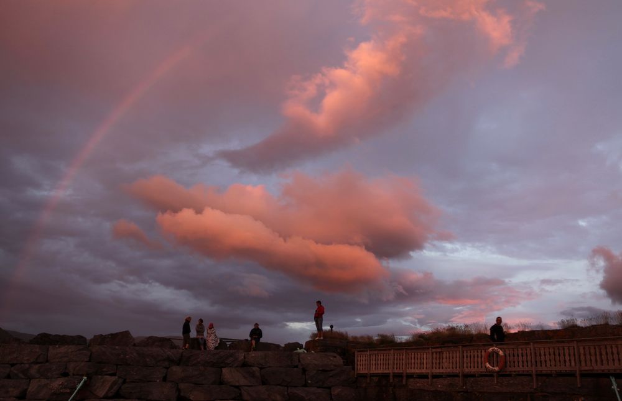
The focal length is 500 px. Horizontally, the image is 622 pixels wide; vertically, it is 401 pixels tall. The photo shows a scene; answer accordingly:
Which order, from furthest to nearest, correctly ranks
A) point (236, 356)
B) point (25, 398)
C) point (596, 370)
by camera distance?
1. point (236, 356)
2. point (25, 398)
3. point (596, 370)

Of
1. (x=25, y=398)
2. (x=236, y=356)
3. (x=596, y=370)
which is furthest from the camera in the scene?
(x=236, y=356)

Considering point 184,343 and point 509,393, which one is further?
point 184,343

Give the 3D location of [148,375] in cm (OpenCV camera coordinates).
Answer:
(-697, 749, 2148)

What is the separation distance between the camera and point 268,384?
23.0 meters

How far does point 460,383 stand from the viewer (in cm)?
1952

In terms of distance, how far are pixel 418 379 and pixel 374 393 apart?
2.74m

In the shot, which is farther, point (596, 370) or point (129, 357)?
point (129, 357)

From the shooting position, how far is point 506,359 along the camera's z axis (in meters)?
18.2

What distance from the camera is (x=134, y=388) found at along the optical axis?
20859 millimetres

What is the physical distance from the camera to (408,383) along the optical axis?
21750 millimetres

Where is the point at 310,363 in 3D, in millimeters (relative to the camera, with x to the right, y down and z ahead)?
(-45, 7856, 24172)

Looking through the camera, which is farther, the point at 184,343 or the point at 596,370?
the point at 184,343

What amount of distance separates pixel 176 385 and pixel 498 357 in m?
13.2

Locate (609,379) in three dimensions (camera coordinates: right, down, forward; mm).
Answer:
(9131, 5473, 15320)

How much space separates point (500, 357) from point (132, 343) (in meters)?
16.3

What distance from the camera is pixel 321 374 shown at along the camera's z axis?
24.0 metres

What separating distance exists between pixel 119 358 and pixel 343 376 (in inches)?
406

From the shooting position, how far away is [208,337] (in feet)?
85.0

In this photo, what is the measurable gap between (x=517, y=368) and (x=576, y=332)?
4.04m

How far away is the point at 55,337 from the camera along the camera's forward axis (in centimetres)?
2252

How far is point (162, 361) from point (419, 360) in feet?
37.2

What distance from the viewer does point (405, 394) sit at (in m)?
21.5
